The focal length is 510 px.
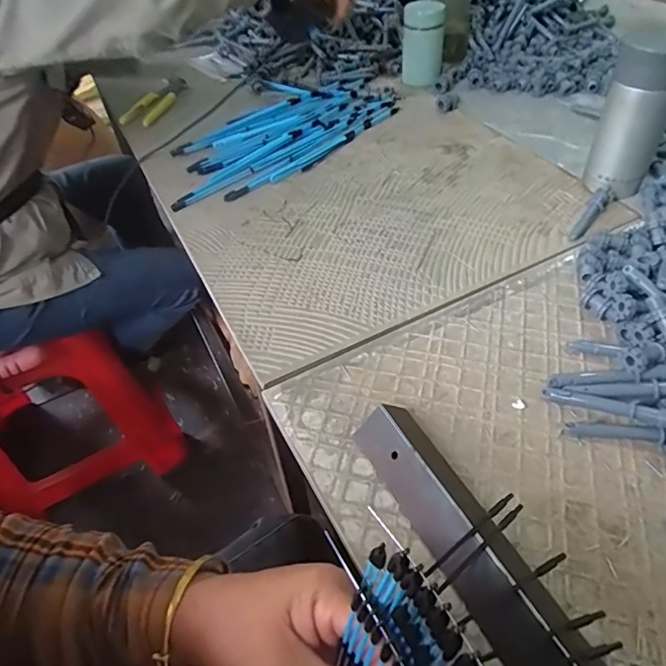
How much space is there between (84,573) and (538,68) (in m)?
0.870

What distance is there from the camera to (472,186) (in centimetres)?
62.4

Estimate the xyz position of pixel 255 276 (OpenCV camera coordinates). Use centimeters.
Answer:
(-8.1, -5.9, 52.9)

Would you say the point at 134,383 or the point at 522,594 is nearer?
the point at 522,594

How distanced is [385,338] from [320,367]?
6.7cm

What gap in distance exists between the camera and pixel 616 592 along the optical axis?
1.033 feet

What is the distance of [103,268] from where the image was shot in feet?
2.854

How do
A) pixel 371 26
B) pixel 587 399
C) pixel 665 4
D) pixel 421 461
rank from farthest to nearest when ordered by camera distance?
pixel 665 4
pixel 371 26
pixel 587 399
pixel 421 461

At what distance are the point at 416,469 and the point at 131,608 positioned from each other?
0.190 m

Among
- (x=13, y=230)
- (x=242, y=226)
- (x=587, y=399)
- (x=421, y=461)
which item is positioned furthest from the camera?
(x=13, y=230)

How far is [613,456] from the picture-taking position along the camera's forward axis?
1.234ft

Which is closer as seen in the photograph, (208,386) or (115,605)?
(115,605)

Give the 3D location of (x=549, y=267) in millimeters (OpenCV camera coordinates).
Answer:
(225, -68, 520)

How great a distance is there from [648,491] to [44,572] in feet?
1.294

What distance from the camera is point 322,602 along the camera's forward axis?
0.809 ft

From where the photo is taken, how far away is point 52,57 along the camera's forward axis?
1.897ft

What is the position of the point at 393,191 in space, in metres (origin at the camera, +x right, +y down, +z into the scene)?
(0.076, -0.176, 0.626)

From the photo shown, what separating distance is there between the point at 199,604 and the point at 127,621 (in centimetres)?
4.4

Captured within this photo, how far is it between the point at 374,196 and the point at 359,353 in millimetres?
253

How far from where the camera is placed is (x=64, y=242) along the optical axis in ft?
3.011

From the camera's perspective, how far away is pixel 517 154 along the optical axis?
67.0 cm

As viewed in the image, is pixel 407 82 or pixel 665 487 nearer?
pixel 665 487

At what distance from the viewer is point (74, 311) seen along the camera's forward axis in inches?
34.41
